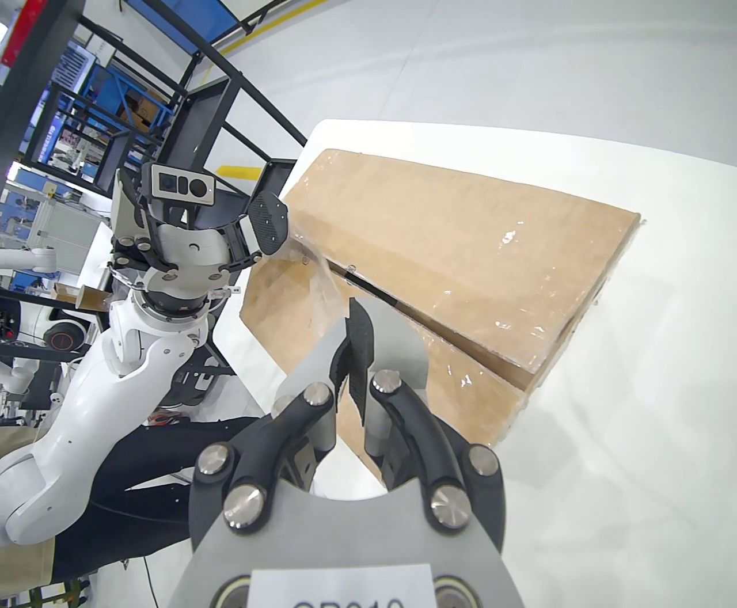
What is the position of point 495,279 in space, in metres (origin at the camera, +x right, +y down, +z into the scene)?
(0.088, -0.017, 0.181)

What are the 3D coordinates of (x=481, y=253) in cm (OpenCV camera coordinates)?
(8.4, -3.6, 19.3)

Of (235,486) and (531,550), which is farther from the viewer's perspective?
(531,550)

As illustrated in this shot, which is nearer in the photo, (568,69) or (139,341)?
(139,341)

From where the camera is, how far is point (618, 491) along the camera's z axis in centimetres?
24.3

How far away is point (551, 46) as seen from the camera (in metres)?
0.934

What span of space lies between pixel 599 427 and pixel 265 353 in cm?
51.2

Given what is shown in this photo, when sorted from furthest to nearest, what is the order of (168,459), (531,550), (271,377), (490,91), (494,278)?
(490,91), (168,459), (271,377), (531,550), (494,278)

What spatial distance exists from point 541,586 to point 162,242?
0.498m

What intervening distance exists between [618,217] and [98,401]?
538mm

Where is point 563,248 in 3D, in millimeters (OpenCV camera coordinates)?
(125, -36, 167)

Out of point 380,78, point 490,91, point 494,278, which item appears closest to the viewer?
point 494,278

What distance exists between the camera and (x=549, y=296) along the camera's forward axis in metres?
0.161

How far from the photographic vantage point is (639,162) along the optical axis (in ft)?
0.916

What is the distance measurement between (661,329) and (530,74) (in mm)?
1184

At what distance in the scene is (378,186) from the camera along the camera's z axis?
266mm

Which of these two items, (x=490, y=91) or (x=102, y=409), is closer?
(x=102, y=409)

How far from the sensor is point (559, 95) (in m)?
0.881

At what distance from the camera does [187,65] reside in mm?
3208

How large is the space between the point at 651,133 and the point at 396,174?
1.016 m

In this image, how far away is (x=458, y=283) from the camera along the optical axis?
0.194 m

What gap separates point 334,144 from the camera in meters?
0.580
